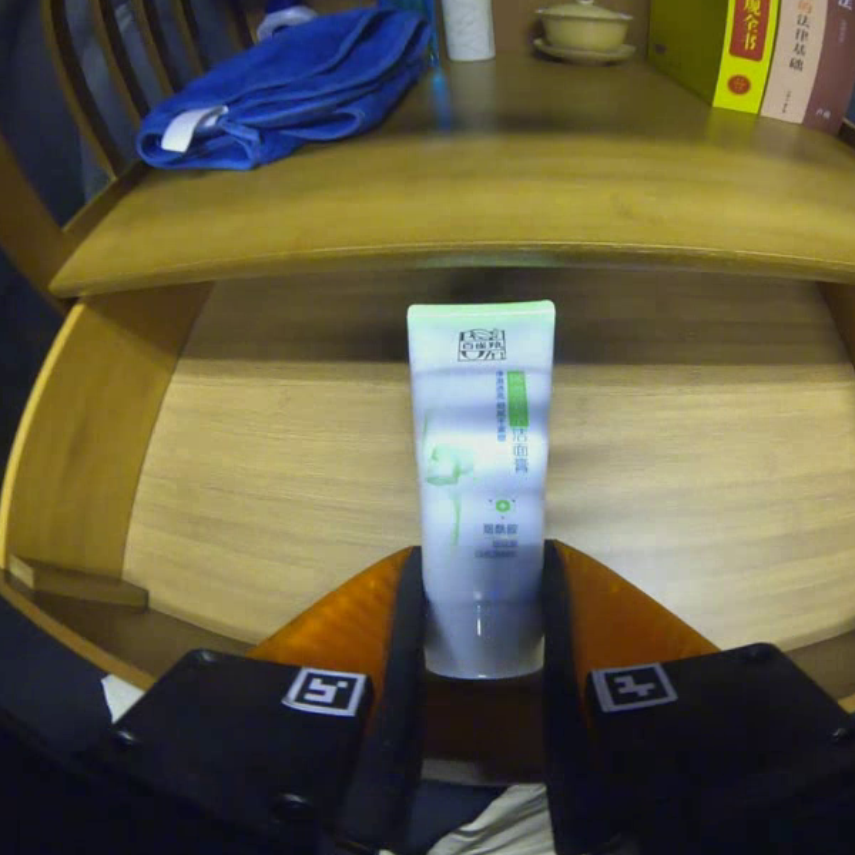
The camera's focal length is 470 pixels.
what is distance of the white tube to the camera 0.121 metres
Let me know the depth of the open wooden drawer at x=701, y=468. 0.247 metres
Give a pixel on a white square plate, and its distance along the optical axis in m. white square plate not found
Give a pixel on the countertop, and its distance along the optical axis in m. x=530, y=195, 0.185 metres
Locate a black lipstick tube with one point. no black lipstick tube visible
